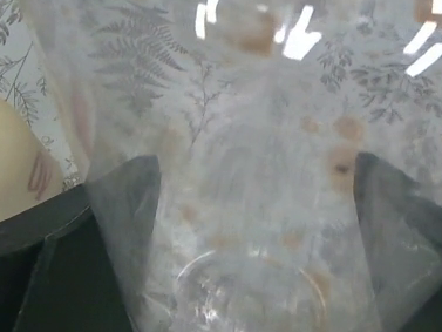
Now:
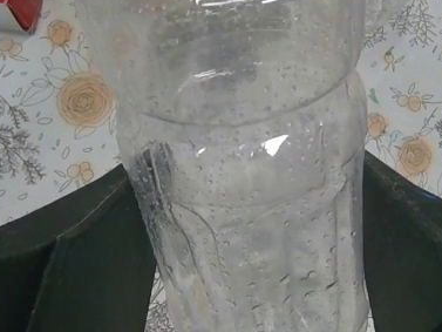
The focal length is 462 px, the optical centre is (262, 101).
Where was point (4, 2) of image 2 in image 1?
out of view
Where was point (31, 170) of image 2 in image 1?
out of view
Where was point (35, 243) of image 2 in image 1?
on the gripper
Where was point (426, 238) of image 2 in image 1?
on the gripper
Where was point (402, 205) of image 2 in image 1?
on the gripper
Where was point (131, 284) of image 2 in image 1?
on the gripper
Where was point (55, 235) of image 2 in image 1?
on the gripper
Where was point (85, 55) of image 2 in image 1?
out of view
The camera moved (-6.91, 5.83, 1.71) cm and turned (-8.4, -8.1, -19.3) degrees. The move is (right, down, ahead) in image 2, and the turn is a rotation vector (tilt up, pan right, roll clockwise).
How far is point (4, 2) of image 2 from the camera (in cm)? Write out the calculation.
Same point in image 1: out of view, so can't triangulate
Depth by eye ≈ 29.5 cm
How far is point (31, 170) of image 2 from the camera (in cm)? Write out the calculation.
Same point in image 1: out of view, so can't triangulate
Depth by eye ≈ 31.9 cm
